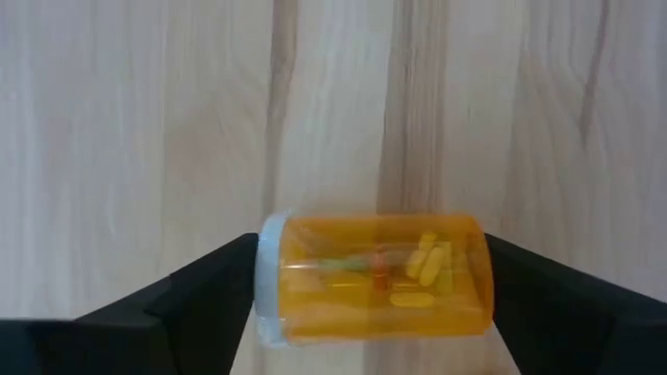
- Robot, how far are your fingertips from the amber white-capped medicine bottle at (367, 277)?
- around 0.5 in
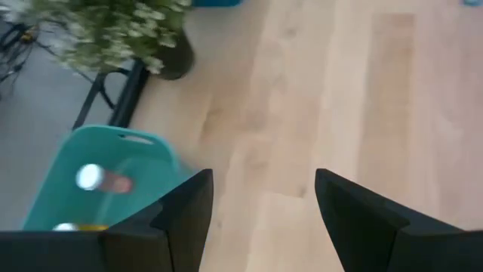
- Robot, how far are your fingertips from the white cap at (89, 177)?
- around 8.9 in
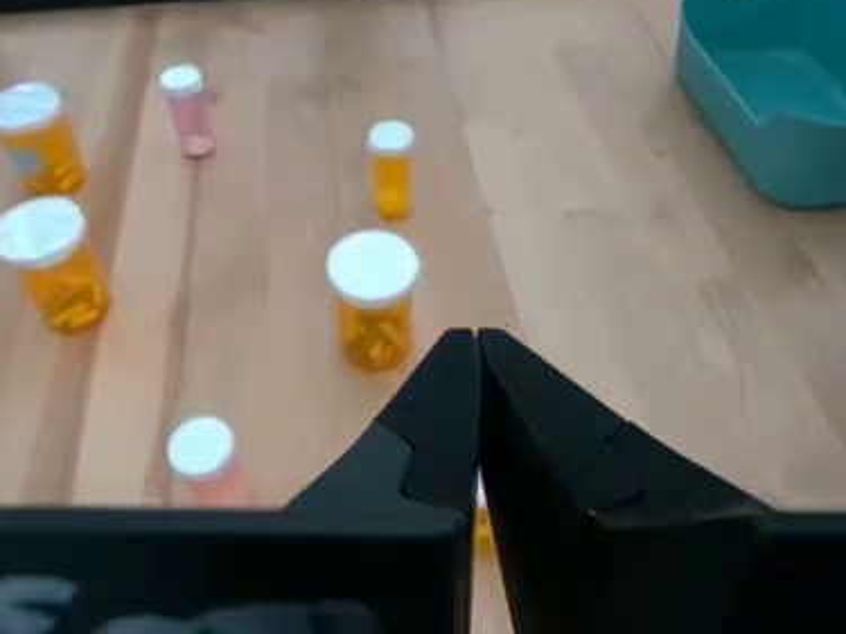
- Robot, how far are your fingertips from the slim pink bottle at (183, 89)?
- around 16.1 in
